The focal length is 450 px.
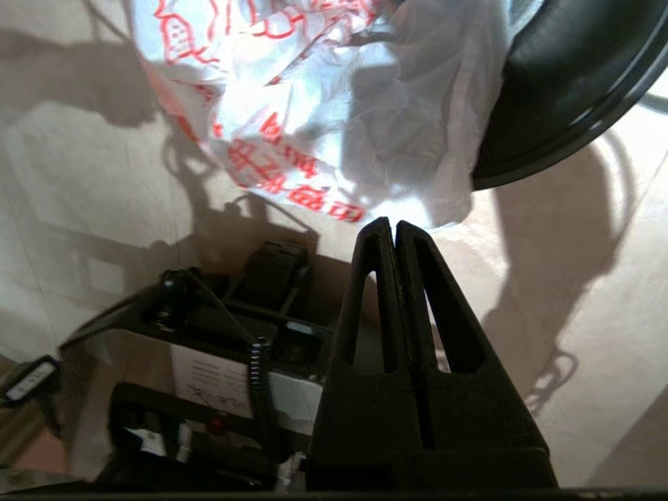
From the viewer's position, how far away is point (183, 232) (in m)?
0.73

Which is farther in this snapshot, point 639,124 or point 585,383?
point 585,383

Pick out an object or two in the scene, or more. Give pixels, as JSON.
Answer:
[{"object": "new bag", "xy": [301, 104]}]

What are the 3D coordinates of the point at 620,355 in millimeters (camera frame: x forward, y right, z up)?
(638, 426, -157)

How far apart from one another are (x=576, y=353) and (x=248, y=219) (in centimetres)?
53.6

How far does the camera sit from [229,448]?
1.900 feet

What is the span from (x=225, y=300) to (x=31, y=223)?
1.568 feet

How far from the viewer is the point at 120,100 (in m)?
0.62

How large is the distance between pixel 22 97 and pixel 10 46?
69 mm

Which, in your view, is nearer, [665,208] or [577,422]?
[665,208]

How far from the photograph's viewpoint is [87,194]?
735mm

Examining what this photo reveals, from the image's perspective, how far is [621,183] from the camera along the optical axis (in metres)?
0.51

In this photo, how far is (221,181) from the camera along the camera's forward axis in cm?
65.9

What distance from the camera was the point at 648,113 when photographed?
45.8 cm

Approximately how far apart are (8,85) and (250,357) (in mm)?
552

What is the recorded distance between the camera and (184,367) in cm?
49.1

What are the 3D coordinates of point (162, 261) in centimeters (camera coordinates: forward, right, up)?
(77.8, -29.0, -2.0)
